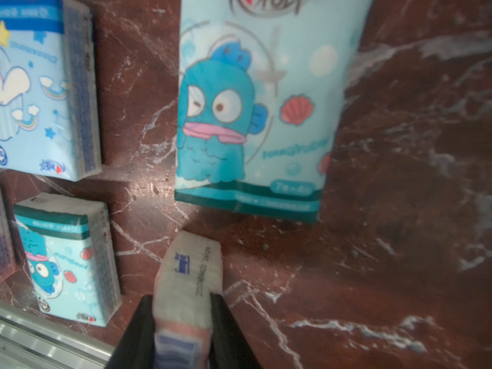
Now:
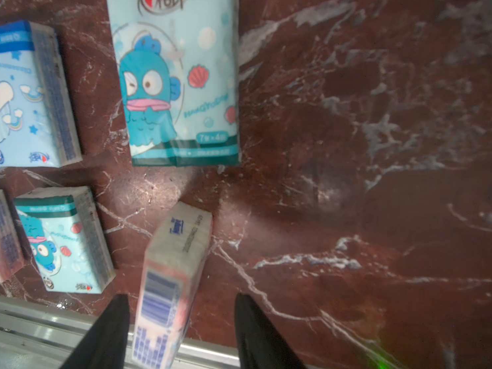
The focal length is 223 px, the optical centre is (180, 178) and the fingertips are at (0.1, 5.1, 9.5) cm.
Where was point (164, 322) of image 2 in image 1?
out of view
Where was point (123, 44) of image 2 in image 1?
[195, 48]
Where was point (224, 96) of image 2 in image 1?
[324, 141]
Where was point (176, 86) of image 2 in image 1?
[261, 117]
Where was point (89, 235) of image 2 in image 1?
[99, 261]
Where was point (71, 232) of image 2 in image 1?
[80, 258]
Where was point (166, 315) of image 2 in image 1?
out of view
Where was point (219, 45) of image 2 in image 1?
[338, 73]
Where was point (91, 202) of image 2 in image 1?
[106, 221]
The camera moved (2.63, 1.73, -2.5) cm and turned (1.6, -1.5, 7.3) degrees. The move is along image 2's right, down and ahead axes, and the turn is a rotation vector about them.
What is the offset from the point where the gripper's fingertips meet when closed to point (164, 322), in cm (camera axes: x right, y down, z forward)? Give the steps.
In image 1: out of view, so can't triangulate
Depth by eye ≈ 11.1 cm
Right of the camera ≈ -0.8 cm
Down from the camera ≈ 6.7 cm
From the fingertips = (right, down, depth) − fingertips = (-0.8, 6.7, 11.1) − (0.1, 5.1, 9.5) = (-0.9, 1.6, 1.6) cm
If I closed now, would that point be between the fingertips? no
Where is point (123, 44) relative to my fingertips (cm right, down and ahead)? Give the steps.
In image 1: (195, 48)
Lens distortion: small
With the camera's turn undone = (195, 48) rotated by (-1.6, 1.5, -7.3) degrees = (185, 55)
Disparity in x = 185 − 123 = 62 px
Pixels from centre = 185 − 180 = 5 px
Depth = (focal length × move right − pixels from centre × move ahead) / disparity = (223 × 2.63 − 5 × (-2.5)) / 62 = (586.49 − (-12.5)) / 62 = 598.99 / 62 = 9.7 cm
Right of the camera ≈ -2.5 cm
Down from the camera ≈ -5.4 cm
From the fingertips = (right, down, depth) − fingertips = (-2.5, -5.4, 9.7) − (0.1, 5.1, 9.5) = (-2.6, -10.5, 0.2) cm
If I closed now, would that point be between the fingertips? no
